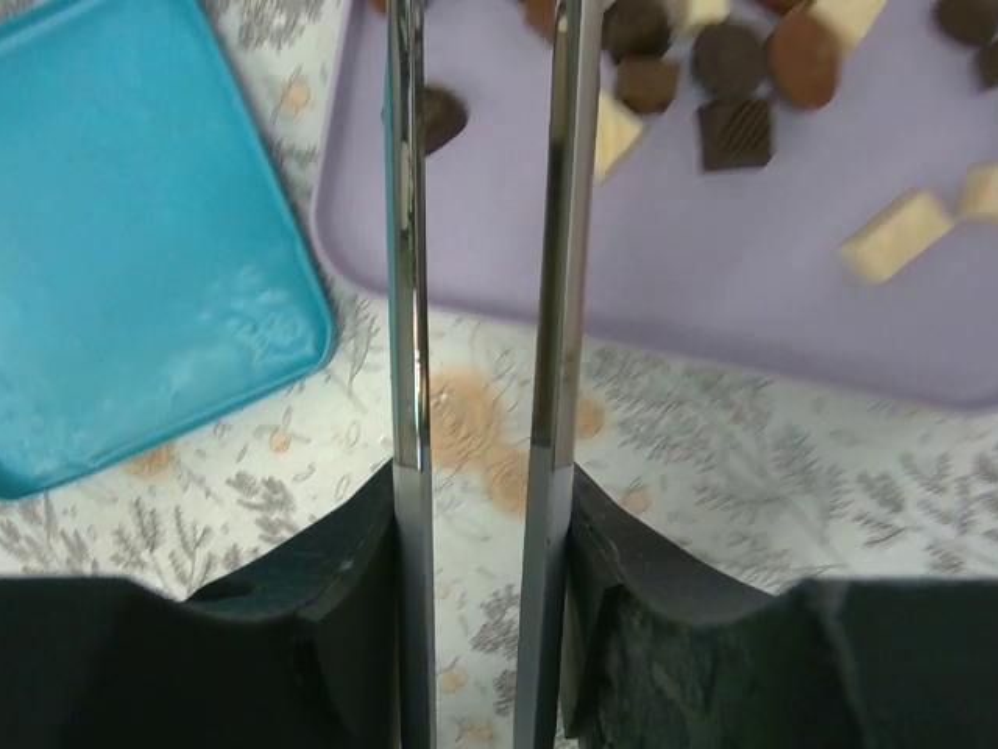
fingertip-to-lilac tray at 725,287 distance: 17.4 cm
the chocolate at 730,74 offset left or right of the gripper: right: 9.4 cm
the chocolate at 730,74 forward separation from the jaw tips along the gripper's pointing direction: 17.2 cm
